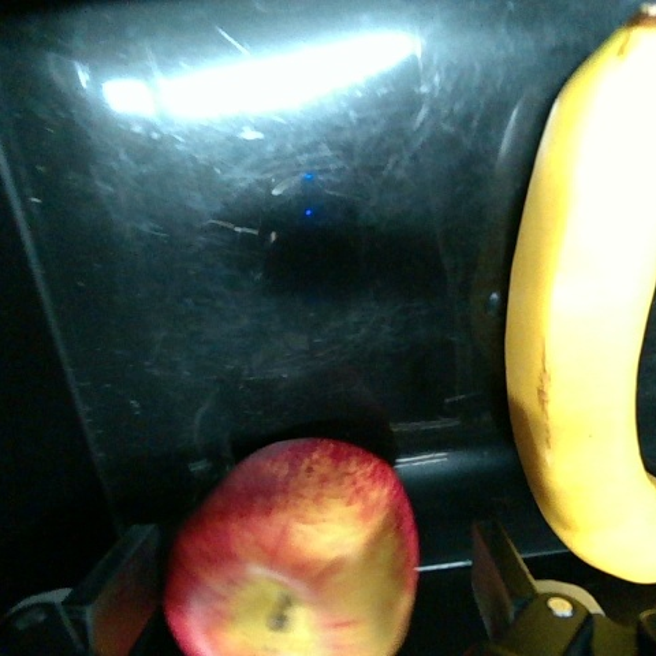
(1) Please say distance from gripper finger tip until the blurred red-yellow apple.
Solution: About 1 inch
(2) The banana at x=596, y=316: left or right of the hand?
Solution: Right
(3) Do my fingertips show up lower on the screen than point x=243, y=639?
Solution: No
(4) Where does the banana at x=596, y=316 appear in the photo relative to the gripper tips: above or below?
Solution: Above
